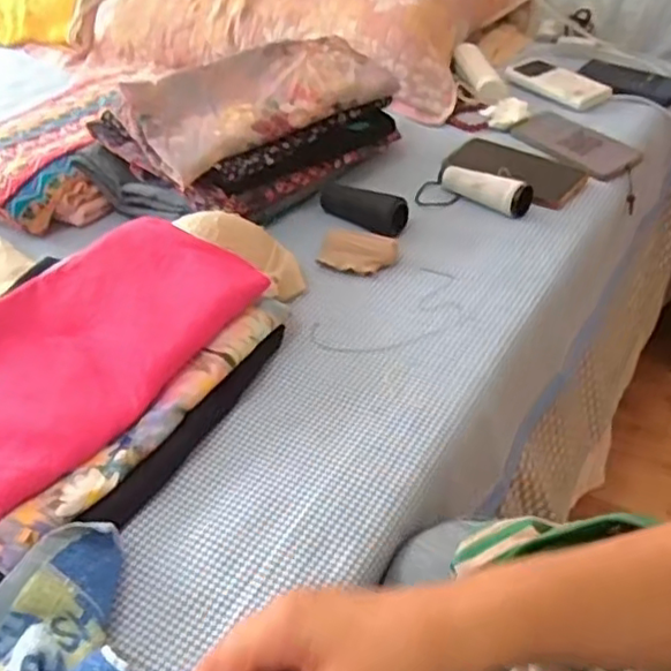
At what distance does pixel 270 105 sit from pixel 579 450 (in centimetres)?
53.9

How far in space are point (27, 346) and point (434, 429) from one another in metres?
0.344

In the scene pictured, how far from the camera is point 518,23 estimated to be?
1.193m

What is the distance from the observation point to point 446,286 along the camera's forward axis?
697 mm

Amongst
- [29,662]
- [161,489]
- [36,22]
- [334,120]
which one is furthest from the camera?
[36,22]

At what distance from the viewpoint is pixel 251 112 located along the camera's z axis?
2.551ft

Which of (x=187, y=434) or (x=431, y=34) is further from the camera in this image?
(x=431, y=34)

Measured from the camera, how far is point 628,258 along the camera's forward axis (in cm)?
92.2

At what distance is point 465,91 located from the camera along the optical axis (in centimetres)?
99.3

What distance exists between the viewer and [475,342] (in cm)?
64.4

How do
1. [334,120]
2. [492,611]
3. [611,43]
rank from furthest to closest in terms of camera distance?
[611,43] → [334,120] → [492,611]

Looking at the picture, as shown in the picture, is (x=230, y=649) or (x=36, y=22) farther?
(x=36, y=22)

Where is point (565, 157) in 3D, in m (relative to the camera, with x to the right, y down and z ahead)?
(0.287, -0.222, 0.873)

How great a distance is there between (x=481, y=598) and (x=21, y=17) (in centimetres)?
137.2

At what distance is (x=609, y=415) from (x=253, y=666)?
2.408 ft

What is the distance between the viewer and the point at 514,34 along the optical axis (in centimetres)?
117.8

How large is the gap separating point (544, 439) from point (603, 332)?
0.215 metres

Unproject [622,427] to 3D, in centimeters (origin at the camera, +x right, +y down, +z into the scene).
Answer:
(49.0, 15.7, 118.1)

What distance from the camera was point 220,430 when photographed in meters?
0.573

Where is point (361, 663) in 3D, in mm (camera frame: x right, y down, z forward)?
(11, 138, 288)

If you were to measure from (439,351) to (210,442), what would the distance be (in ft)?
0.723

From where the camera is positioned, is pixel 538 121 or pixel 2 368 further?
pixel 538 121

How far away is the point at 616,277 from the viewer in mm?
893
